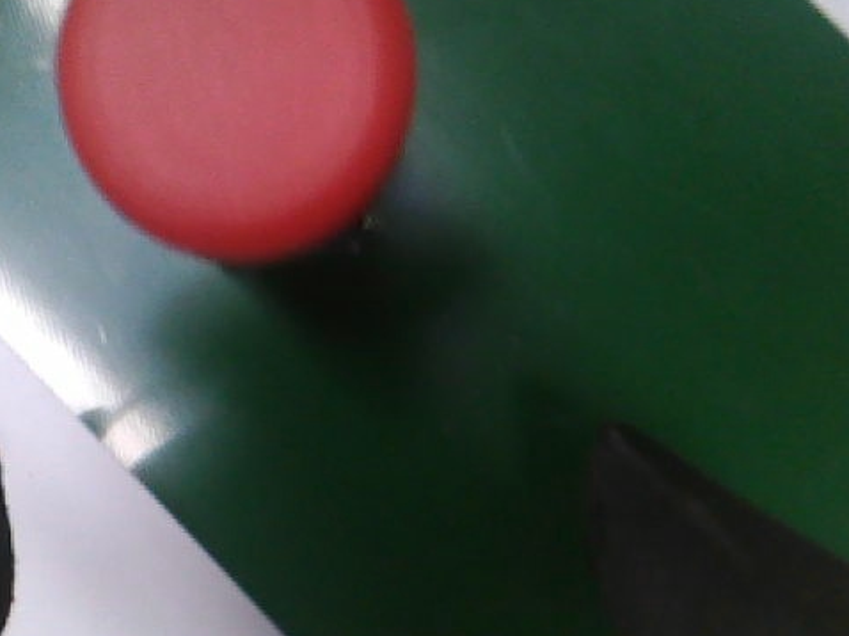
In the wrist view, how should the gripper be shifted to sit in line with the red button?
Left by 0.3 inches and up by 2.5 inches.
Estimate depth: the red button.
Approximately 2.9 inches.
